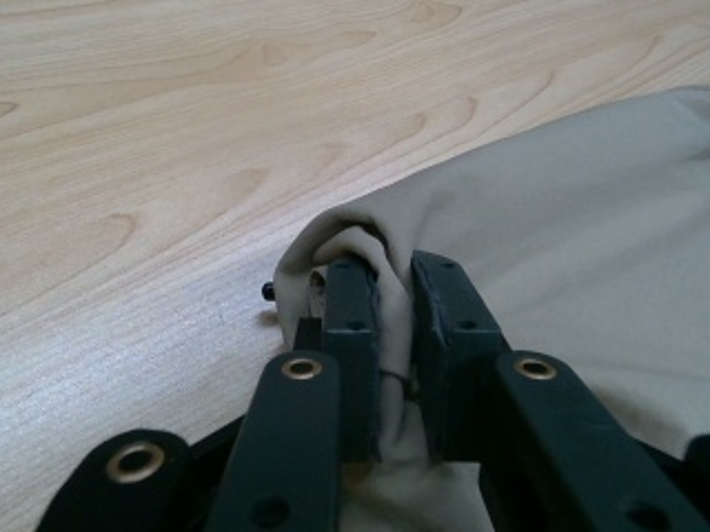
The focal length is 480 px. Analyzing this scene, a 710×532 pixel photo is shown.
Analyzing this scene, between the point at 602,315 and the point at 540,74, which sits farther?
the point at 540,74

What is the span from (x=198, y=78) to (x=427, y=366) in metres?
0.169

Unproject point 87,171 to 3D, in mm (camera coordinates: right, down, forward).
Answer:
(-94, -33, 165)

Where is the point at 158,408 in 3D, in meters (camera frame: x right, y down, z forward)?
(-0.056, 0.040, 0.134)

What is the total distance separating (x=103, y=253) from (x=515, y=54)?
234 mm

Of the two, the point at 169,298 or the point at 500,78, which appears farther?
the point at 500,78

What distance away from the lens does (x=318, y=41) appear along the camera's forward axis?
9.11 inches

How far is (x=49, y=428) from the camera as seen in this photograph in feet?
0.409

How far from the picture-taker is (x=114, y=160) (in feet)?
0.558

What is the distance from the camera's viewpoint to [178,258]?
0.518ft

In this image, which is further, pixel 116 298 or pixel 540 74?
pixel 540 74

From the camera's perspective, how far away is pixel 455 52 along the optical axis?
0.254 meters

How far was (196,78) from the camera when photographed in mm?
200

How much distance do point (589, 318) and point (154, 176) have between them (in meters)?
0.154

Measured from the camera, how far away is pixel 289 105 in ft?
0.673

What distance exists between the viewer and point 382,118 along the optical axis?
8.48 inches

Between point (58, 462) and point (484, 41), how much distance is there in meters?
0.271
